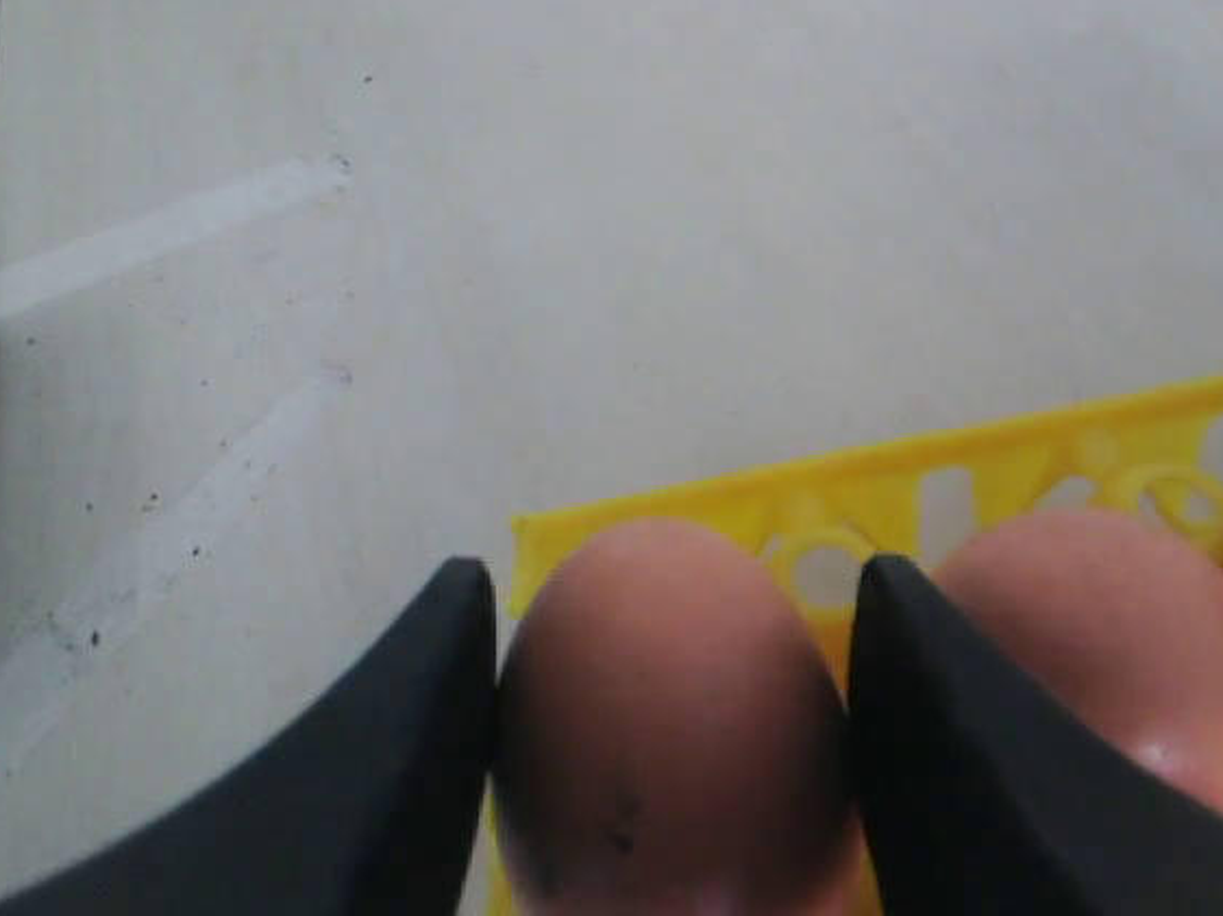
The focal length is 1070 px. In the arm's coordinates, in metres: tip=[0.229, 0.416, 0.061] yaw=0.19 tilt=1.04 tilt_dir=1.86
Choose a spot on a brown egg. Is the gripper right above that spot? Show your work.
Brown egg: at (666, 708)
Where the gripper would land: (677, 632)
Error right in the image ≈ 0.002 m
Error up in the image ≈ -0.015 m
Image right, in the arm's axes = (cos(yaw), sin(yaw)) = (cos(0.19), sin(0.19)) = (0.982, 0.189)
Image up, in the arm's axes = (-sin(yaw), cos(yaw)) = (-0.189, 0.982)
Move = error right × image right + error up × image up = 0.002 × (0.982, 0.189) + (-0.015) × (-0.189, 0.982) = (0.005, -0.014) m
New position = tip + move = (0.229, 0.416) + (0.005, -0.014) = (0.234, 0.402) m
Length of the move = √(0.005² + (-0.014)²) = 0.015 m
Lined up (within 0.02 m)? 0.015 < 0.02, so yes
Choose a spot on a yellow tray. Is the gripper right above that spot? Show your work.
Yellow tray: at (708, 503)
Where the gripper would land: (677, 632)
Error right in the image ≈ -0.004 m
Error up in the image ≈ 0.056 m
Image right, in the arm's axes = (cos(yaw), sin(yaw)) = (cos(0.19), sin(0.19)) = (0.982, 0.189)
Image up, in the arm's axes = (-sin(yaw), cos(yaw)) = (-0.189, 0.982)
Move = error right × image right + error up × image up = -0.004 × (0.982, 0.189) + 0.056 × (-0.189, 0.982) = (-0.015, 0.054) m
New position = tip + move = (0.229, 0.416) + (-0.015, 0.054) = (0.214, 0.470) m
Length of the move = √((-0.015)² + 0.054²) = 0.056 m
Lined up (within 0.02 m)? 0.056 ≥ 0.02, so no
